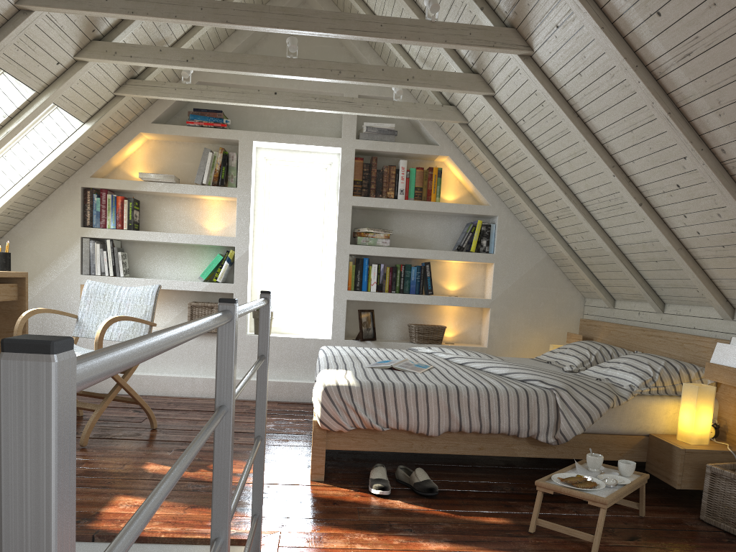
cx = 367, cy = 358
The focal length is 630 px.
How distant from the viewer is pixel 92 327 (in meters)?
3.51

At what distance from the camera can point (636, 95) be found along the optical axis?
233 centimetres

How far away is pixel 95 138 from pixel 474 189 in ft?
8.34

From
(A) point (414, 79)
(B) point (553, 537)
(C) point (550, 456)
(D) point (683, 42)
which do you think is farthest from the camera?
(A) point (414, 79)

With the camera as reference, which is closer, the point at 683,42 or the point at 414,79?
the point at 683,42

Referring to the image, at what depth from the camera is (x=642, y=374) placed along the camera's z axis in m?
2.93

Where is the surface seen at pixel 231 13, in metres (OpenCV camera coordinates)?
(-0.56, -1.40, 2.56)

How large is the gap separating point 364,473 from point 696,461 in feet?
4.60

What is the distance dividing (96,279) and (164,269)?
0.46 m

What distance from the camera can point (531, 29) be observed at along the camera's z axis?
2.56 metres

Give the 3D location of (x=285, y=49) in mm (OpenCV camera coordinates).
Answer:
(-576, -2164, 4427)

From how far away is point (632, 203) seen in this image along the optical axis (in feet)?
9.40

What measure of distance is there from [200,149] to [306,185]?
30.9 inches

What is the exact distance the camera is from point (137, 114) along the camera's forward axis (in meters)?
4.18

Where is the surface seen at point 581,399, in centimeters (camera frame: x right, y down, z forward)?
(91, 18, 269)

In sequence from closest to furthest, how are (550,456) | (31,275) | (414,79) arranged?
(550,456) → (414,79) → (31,275)

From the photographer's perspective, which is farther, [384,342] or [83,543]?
[384,342]

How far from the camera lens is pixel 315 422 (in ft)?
8.88

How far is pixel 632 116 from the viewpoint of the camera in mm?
2451

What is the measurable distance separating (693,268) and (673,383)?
53 cm

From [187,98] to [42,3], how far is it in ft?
4.08

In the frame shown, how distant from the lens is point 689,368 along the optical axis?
115 inches

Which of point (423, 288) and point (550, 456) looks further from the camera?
point (423, 288)
